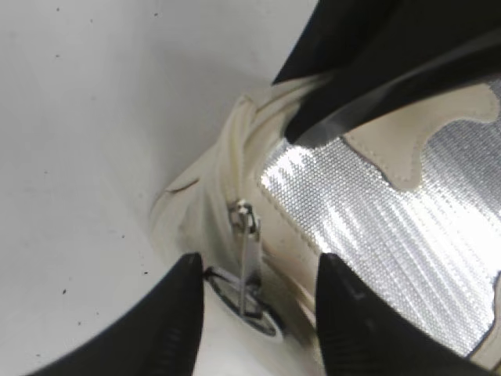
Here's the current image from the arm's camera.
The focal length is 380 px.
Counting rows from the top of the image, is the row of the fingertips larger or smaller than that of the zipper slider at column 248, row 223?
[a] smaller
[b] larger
[b] larger
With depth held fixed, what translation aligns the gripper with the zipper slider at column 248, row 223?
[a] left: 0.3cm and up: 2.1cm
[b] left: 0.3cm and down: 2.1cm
[a] left: 0.3cm and up: 2.1cm
